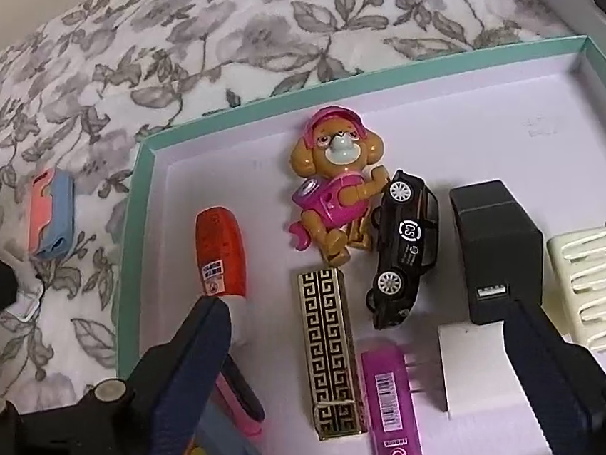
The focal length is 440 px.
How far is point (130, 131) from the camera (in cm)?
30.6
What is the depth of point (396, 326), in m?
0.201
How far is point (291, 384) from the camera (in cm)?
19.7
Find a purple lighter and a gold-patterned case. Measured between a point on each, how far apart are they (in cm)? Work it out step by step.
Purple lighter: at (398, 425), depth ≈ 16.8 cm
Gold-patterned case: at (327, 354), depth ≈ 18.6 cm
Difference across the image ≈ 4.2 cm
Depth difference = 18.6 - 16.8 = 1.8 cm
Straight-line distance = sqrt(difference across the image^2 + depth difference^2) = sqrt(4.2^2 + 1.8^2) = 4.6 cm
